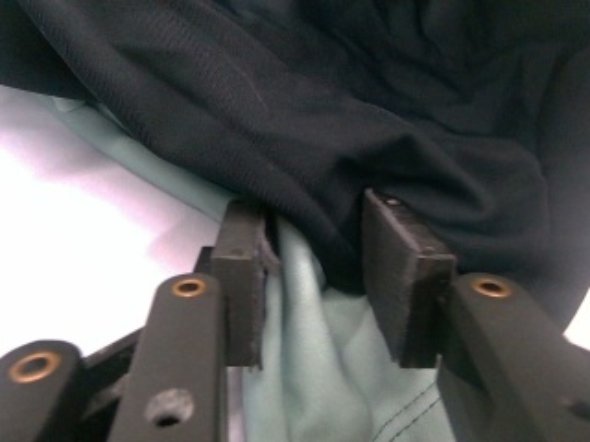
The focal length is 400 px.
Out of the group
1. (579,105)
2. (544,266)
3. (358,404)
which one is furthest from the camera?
(579,105)

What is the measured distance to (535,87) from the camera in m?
0.140

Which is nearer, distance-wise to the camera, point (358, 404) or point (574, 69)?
point (358, 404)

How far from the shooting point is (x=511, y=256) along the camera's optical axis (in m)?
0.102

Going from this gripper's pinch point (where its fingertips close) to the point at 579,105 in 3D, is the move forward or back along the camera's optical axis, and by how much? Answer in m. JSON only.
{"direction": "forward", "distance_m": 0.021}

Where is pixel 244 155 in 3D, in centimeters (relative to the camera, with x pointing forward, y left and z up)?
(8.2, 1.1, 1.3)

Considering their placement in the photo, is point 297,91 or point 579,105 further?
point 579,105

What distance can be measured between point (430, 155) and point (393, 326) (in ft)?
0.138

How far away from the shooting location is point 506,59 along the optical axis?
14.5 cm

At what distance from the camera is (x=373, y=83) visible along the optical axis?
12.9 centimetres

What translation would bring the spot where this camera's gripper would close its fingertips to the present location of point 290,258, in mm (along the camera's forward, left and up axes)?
(-20, 5, -7)

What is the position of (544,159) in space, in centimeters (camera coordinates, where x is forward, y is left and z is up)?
(12.7, -7.7, 1.9)

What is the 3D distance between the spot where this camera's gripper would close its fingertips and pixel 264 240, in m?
0.028

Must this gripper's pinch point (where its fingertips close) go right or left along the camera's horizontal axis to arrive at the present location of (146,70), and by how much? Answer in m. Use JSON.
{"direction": "left", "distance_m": 0.033}

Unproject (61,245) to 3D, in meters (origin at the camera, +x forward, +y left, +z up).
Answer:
(0.105, 0.063, -0.007)

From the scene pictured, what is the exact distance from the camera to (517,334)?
5.8cm

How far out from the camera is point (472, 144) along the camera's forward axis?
115 millimetres

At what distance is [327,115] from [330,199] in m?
0.019

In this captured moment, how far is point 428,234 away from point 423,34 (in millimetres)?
94

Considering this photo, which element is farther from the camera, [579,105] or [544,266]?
[579,105]

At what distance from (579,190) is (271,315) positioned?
0.097 meters

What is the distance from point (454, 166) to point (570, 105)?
0.217 ft

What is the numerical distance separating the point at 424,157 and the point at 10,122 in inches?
4.81

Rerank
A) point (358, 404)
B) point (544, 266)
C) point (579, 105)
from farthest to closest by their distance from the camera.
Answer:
point (579, 105), point (544, 266), point (358, 404)

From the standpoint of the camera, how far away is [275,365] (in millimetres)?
84

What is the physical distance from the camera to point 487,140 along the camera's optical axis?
11.9cm

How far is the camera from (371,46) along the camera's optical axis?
0.431 feet
